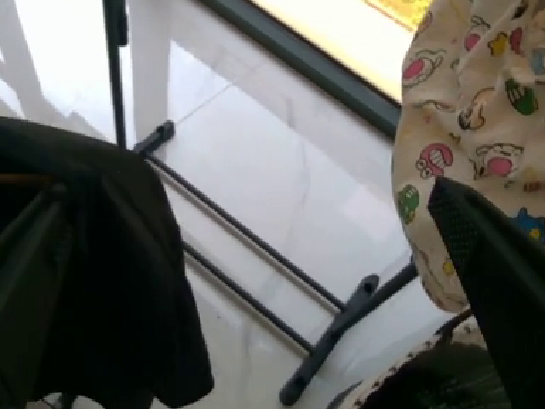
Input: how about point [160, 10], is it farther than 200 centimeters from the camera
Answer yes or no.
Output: no
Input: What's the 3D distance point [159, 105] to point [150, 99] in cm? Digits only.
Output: 2.3
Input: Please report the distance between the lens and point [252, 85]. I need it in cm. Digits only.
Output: 102.1
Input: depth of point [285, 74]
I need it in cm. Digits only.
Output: 104.2
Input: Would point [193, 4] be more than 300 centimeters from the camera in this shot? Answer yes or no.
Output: no
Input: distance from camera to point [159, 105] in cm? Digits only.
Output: 97.0
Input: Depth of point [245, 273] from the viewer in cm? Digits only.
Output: 87.0
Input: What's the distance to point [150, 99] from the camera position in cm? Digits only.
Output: 97.1
